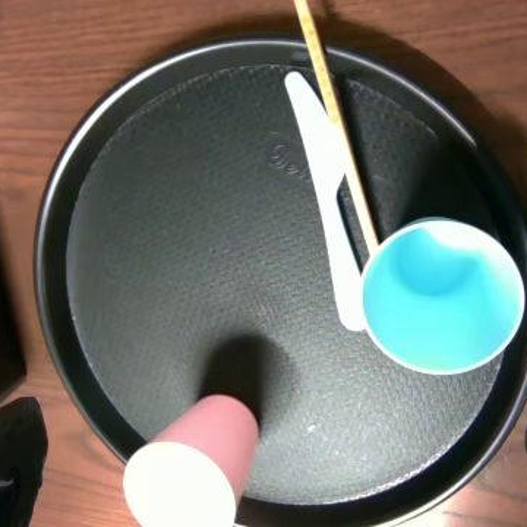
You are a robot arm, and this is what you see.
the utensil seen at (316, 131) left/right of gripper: right
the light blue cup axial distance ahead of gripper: 7.6 in
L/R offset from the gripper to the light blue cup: 3.9 in right
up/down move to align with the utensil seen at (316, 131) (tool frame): 0.8 in up
